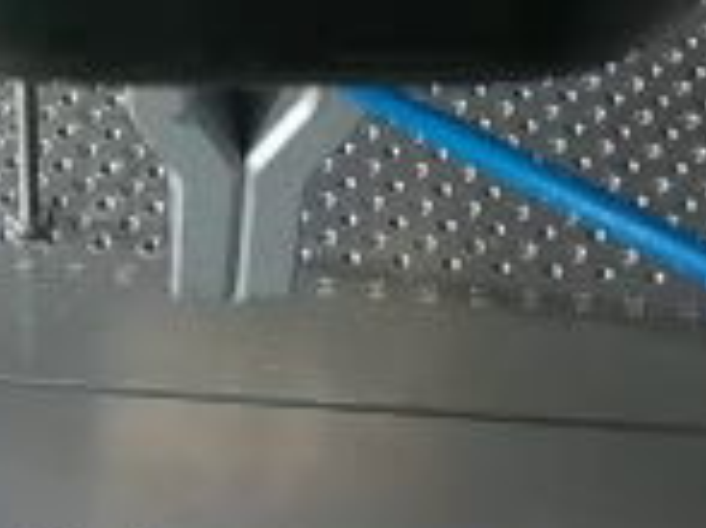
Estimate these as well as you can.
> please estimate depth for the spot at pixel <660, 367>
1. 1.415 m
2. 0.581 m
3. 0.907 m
2
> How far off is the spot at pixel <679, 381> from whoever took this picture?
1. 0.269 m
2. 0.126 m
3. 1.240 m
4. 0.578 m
4
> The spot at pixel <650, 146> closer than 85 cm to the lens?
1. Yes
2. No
1
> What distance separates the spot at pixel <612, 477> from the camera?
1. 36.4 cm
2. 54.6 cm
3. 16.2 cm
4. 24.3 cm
2
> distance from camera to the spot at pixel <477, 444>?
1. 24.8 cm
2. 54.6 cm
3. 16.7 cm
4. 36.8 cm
2
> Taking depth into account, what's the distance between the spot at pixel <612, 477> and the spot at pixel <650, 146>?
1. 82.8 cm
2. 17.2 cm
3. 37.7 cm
2
